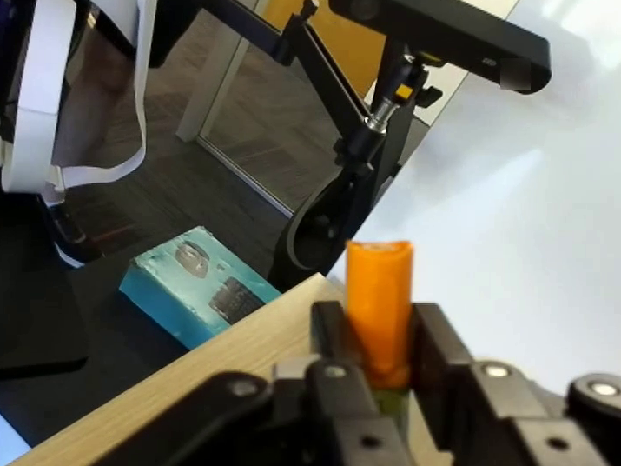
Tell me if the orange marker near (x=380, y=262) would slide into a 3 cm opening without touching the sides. Yes
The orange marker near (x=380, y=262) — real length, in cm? 3.7 cm
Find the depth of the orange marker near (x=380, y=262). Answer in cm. 15.7 cm
